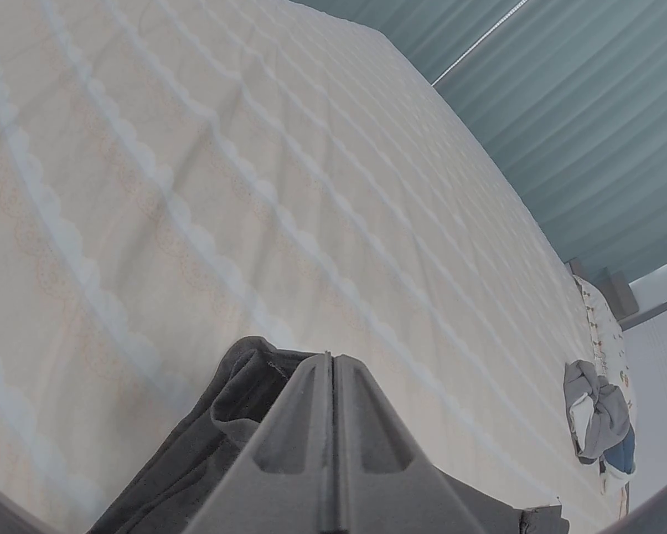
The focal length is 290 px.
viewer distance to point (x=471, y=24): 1.00 m.
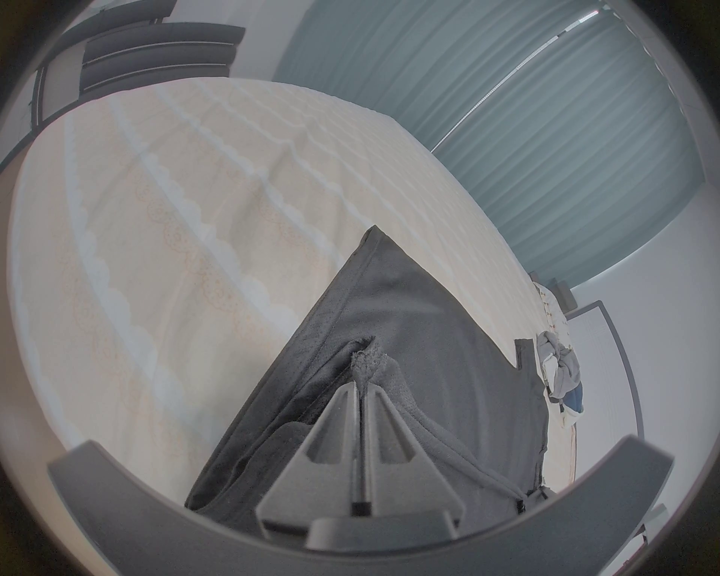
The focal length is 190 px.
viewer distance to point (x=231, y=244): 0.12 m.
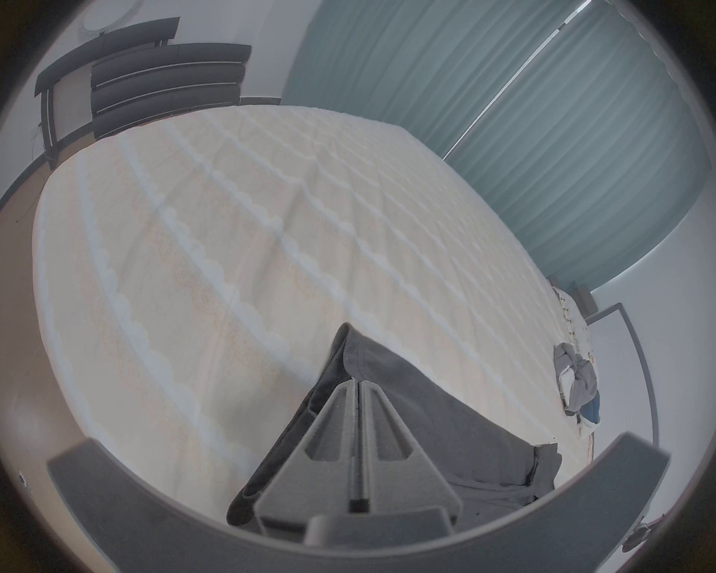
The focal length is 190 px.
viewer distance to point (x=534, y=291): 0.60 m.
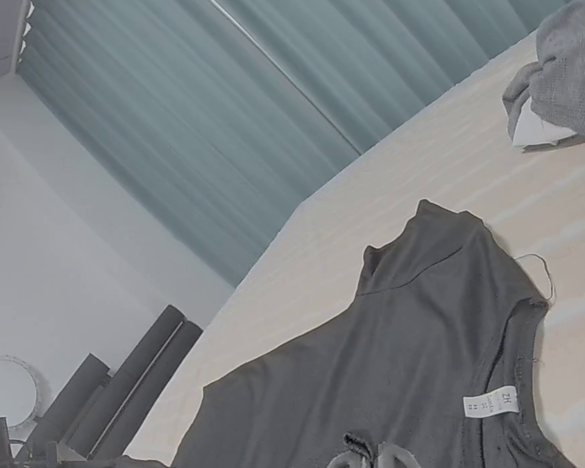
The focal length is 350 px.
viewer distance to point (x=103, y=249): 2.52 m.
